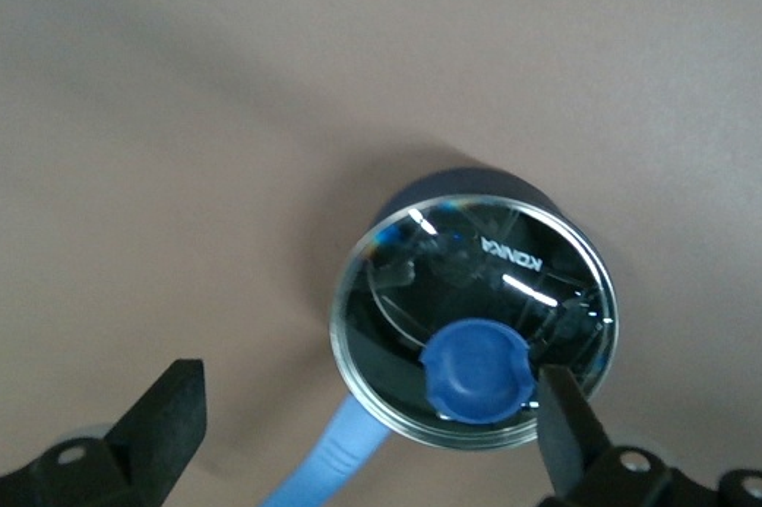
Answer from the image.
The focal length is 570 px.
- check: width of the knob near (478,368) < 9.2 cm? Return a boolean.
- true
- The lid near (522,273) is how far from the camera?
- 36.4 cm
